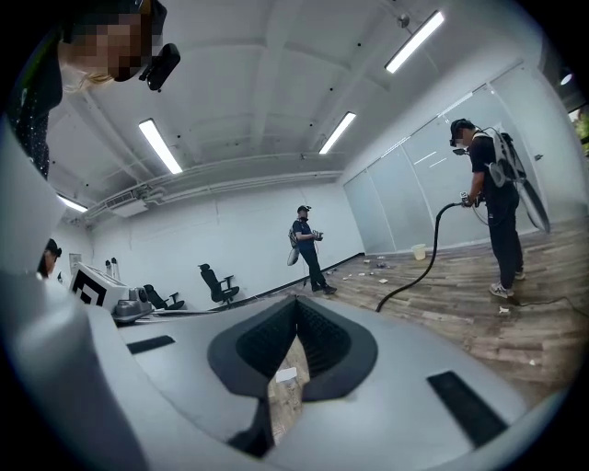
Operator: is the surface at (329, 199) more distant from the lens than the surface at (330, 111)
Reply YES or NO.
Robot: YES
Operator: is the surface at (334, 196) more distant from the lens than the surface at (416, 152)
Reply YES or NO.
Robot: YES
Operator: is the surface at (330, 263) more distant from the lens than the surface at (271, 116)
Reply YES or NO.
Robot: YES
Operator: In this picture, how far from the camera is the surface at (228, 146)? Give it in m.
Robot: 3.11
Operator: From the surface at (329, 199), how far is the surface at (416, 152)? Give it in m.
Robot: 2.85
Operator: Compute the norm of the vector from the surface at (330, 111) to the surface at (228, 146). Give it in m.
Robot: 2.69
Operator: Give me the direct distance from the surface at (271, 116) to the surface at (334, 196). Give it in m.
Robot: 3.09
